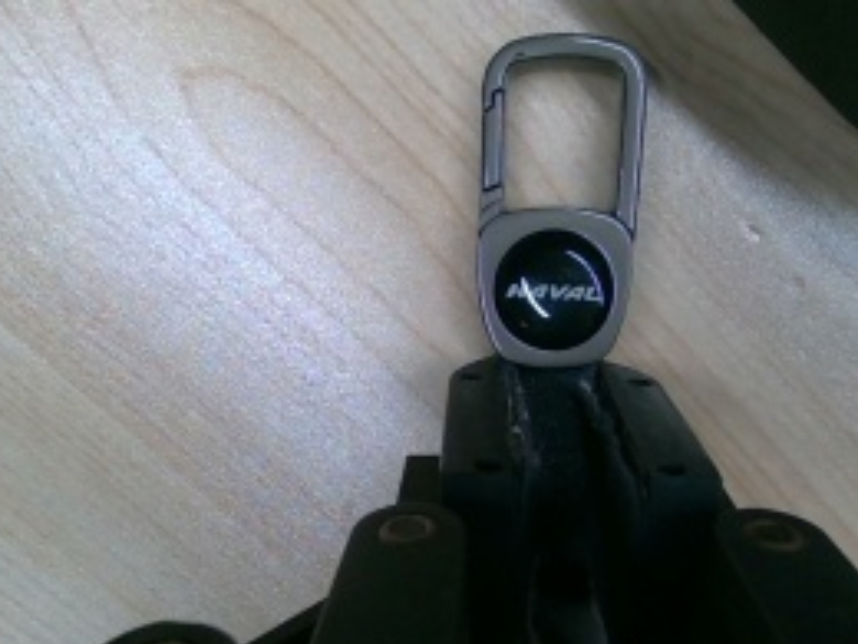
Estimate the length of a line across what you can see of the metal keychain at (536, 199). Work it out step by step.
True span ≈ 2.1 cm
Opposite edges: (483, 198), (635, 201)
Span in the image = √((635 − 483)² + (201 − 198)²) = 152 px
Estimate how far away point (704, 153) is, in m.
0.099
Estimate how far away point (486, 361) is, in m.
0.104
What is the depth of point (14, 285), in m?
0.105
